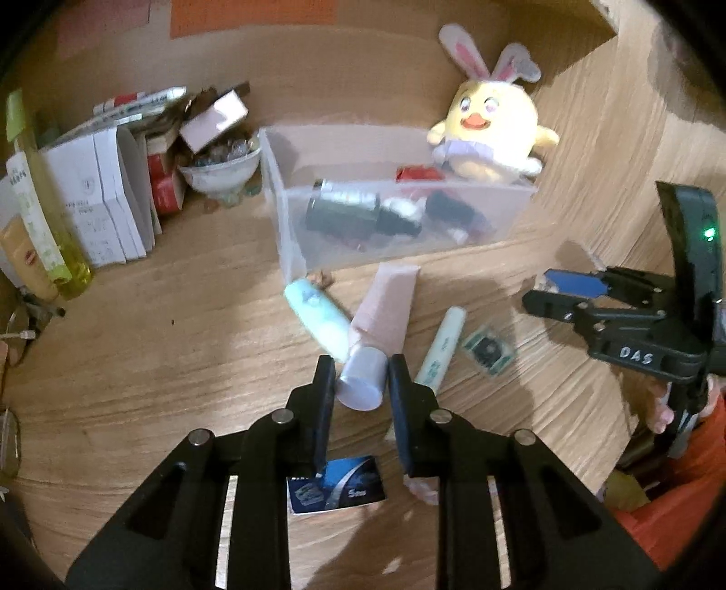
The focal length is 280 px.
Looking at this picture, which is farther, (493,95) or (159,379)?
(493,95)

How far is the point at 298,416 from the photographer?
0.259 ft

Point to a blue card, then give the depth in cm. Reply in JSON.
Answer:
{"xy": [336, 488], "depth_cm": 11.1}

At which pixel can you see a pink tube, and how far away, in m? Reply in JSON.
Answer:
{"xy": [386, 308], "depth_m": 0.174}

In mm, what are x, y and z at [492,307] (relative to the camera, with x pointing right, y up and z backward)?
(110, -13, -217)

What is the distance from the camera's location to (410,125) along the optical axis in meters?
0.398

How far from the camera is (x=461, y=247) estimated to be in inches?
10.59

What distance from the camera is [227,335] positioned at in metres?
0.171

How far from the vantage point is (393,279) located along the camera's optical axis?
20.4cm

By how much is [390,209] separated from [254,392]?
15.3 cm

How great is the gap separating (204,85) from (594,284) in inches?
18.19

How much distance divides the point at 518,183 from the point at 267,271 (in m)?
0.274

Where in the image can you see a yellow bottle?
(41, 213)

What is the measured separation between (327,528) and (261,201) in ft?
1.002

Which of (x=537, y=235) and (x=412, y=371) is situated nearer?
(x=412, y=371)

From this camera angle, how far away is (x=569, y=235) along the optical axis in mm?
343

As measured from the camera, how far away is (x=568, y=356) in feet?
0.616

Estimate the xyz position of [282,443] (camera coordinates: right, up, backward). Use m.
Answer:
(-0.023, -0.043, -0.070)

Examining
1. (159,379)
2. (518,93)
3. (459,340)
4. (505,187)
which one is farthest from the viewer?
(518,93)

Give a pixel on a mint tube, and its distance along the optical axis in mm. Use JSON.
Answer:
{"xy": [317, 322], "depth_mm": 174}

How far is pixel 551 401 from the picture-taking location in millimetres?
159

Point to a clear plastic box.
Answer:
(290, 235)
